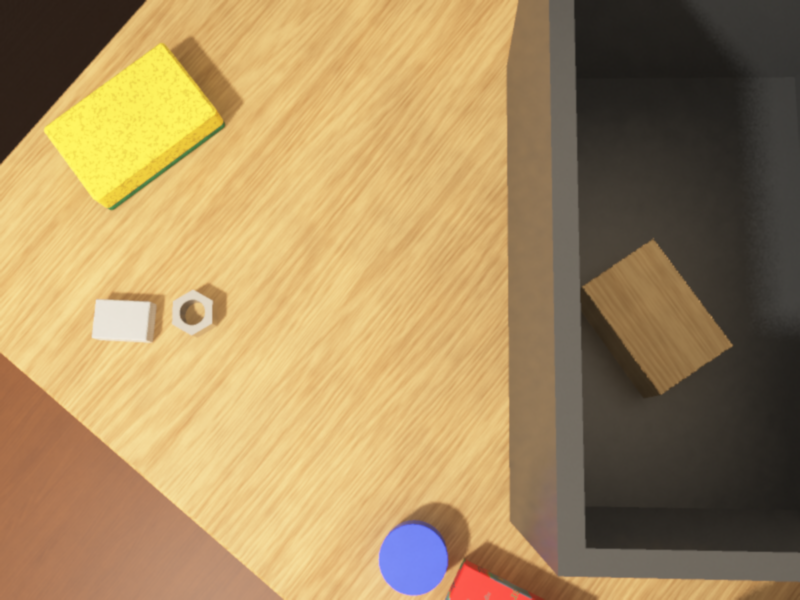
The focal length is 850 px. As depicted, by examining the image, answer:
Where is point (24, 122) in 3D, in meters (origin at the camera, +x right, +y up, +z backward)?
(-0.417, 0.197, -0.947)

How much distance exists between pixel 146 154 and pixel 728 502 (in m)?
0.426

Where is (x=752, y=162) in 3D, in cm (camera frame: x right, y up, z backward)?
(23.0, 9.0, -55.6)

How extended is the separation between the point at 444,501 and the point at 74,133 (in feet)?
1.103

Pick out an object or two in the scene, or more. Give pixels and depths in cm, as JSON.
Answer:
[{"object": "block", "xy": [124, 320], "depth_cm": 54.8}, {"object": "sponge", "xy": [134, 127], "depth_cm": 55.4}]

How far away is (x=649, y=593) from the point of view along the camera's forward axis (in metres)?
0.518

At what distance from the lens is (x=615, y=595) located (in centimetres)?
51.9

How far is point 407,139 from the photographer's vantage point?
0.573m

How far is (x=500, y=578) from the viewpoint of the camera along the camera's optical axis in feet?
1.691

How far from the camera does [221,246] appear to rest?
1.860 feet

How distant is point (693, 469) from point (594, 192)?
0.610 feet

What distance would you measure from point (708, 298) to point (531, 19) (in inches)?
8.97

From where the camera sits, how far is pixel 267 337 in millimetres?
555

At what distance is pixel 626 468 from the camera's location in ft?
1.733

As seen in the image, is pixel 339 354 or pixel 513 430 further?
pixel 339 354

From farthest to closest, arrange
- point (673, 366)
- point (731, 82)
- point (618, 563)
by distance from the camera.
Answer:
point (731, 82) > point (673, 366) > point (618, 563)

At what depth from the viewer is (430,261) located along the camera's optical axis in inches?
21.99

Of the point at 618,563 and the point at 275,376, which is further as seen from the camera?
the point at 275,376
